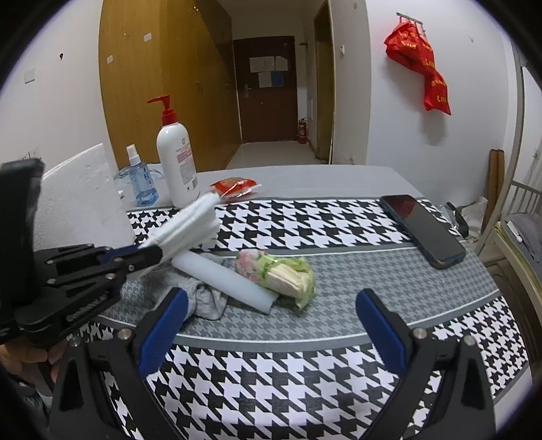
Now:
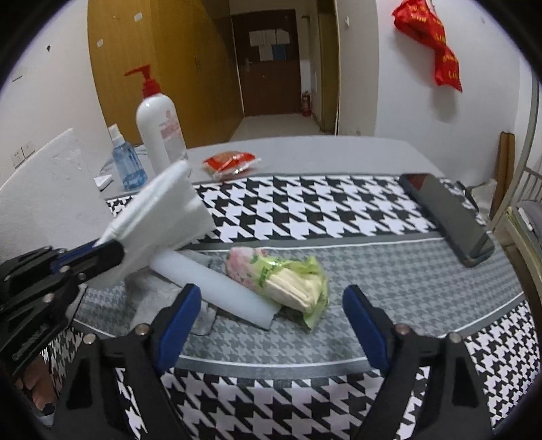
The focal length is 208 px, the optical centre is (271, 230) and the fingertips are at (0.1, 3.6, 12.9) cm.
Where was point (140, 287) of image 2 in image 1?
[162, 283]
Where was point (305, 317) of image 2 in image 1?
[297, 302]
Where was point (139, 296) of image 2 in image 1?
[160, 290]
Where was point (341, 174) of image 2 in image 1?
[329, 198]
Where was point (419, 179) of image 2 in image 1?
[397, 200]
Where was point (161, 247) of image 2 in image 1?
[182, 251]
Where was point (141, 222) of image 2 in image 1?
[178, 234]
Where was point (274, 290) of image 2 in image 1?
[273, 279]
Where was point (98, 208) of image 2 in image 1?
[120, 218]
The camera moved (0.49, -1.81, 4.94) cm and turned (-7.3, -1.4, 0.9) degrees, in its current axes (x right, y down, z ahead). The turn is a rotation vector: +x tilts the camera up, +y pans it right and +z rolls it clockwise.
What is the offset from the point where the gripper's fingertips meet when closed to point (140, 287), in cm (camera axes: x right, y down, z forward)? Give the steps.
Match in image 1: (162, 283)
Lens distortion: too large to triangulate
Estimated depth ≈ 15.0 cm
Right of the camera ≈ -11.4 cm
Down from the camera ≈ 5.0 cm
Offset = (right, down, depth) − fingertips = (-11.4, 5.0, 15.0) − (0.1, 3.6, 12.9) = (-11.5, 1.4, 2.1) cm
Would the fingertips close on that exact spot? no
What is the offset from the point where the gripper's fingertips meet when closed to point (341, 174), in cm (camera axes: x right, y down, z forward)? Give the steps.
Match in image 1: (329, 198)
Lens distortion: small
Corrected for the turn = (329, 198) rotated by (7.3, 1.4, -0.9) degrees = (336, 169)
Shift in x = 336 − 341 = -5 px, too small to triangulate
Estimated depth ≈ 27.7 cm
Right of the camera ≈ 10.0 cm
Down from the camera ≈ -8.0 cm
Offset = (right, down, depth) − fingertips = (10.0, -8.0, 27.7) − (0.1, 3.6, 12.9) = (9.9, -11.6, 14.8) cm
Would the fingertips close on that exact spot? no
